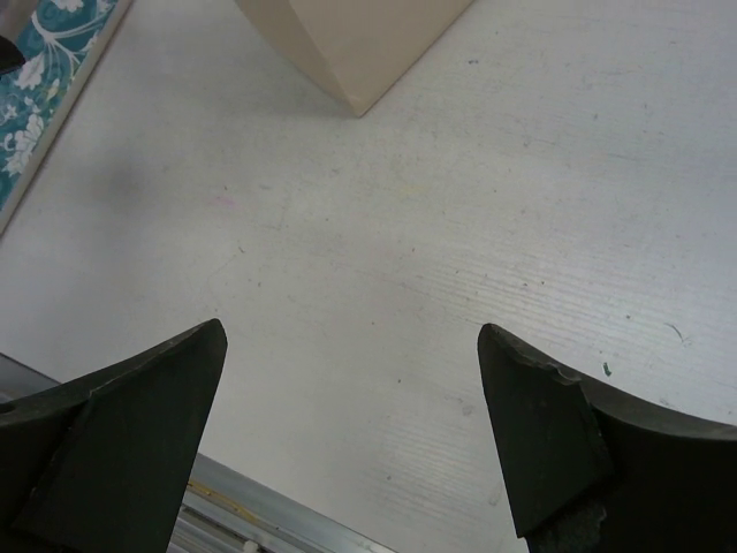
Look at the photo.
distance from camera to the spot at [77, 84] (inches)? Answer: 16.9 in
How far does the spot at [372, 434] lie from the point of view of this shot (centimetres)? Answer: 30.5 cm
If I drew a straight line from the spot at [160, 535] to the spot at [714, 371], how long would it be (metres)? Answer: 0.292 m
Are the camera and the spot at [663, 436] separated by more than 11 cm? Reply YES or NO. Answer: NO
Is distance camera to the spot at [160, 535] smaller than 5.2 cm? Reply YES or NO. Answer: NO
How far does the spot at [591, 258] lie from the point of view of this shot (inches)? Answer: 11.3 in
